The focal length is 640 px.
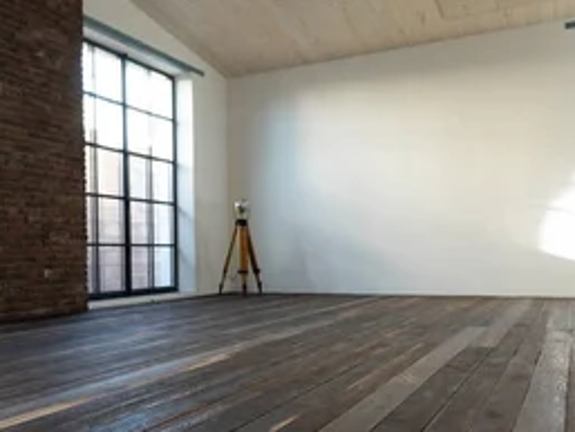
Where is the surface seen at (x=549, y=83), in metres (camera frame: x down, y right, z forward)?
(-1.32, 2.66, 6.89)

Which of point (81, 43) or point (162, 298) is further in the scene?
point (162, 298)

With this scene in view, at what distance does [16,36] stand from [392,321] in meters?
3.60

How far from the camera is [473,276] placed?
22.8 ft

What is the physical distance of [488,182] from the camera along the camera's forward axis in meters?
7.00

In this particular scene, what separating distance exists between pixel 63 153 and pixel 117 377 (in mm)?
3445

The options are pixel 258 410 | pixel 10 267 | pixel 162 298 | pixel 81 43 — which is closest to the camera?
pixel 258 410

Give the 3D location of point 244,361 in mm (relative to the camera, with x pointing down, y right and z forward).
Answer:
(634, -190, 2701)

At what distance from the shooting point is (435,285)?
708 cm

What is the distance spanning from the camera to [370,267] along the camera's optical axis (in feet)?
24.3

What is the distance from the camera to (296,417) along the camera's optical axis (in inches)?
70.0

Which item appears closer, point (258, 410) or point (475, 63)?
point (258, 410)

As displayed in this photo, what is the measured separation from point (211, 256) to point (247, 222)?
61 cm

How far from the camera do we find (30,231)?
195 inches

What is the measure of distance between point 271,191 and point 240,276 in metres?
1.12

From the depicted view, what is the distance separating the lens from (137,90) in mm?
6938

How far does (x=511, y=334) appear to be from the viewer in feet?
11.8

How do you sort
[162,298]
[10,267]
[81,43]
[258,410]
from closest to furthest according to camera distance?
[258,410] → [10,267] → [81,43] → [162,298]

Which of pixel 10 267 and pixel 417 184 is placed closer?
pixel 10 267

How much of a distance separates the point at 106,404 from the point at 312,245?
584 centimetres

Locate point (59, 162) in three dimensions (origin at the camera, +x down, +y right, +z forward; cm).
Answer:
(-44, -194, 531)

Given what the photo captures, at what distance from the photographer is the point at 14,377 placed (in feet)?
7.85

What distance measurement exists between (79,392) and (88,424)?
44cm
